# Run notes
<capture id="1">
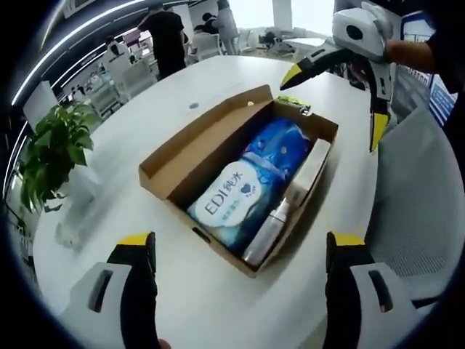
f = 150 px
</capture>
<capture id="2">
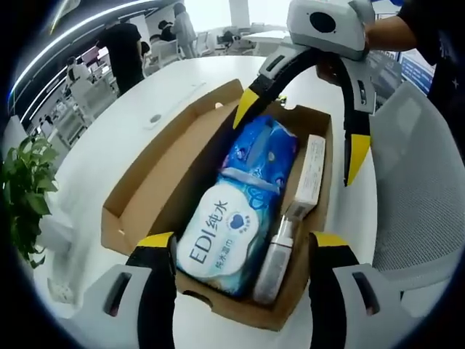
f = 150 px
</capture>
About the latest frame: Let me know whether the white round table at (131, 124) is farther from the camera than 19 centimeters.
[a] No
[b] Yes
b
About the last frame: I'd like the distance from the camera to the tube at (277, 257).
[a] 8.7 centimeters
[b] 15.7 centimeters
b
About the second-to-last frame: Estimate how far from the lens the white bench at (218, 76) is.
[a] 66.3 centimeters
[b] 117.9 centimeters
a
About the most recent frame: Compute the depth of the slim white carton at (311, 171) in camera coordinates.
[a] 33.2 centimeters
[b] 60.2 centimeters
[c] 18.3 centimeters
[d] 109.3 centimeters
c
